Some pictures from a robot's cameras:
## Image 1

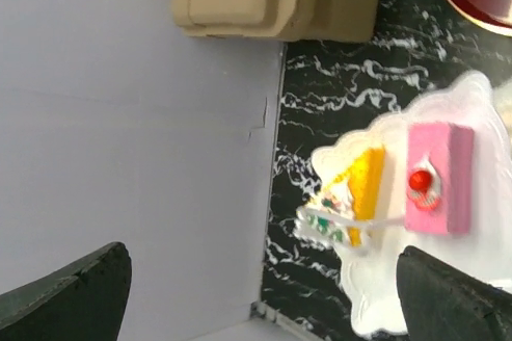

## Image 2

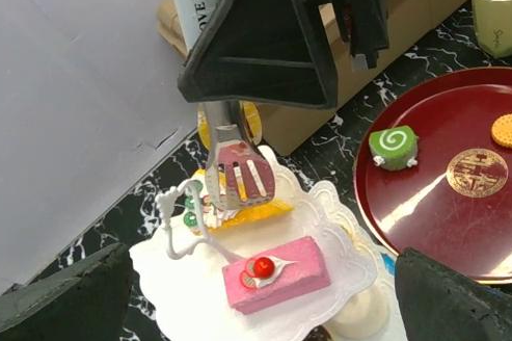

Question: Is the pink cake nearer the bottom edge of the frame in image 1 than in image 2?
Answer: no

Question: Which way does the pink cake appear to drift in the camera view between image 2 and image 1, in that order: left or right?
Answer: right

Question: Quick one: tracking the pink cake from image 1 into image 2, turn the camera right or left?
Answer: left

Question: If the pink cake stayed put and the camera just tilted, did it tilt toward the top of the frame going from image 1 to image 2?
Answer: yes

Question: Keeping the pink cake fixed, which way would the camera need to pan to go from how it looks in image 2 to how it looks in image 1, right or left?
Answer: left

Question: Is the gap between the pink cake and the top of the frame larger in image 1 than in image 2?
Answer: no

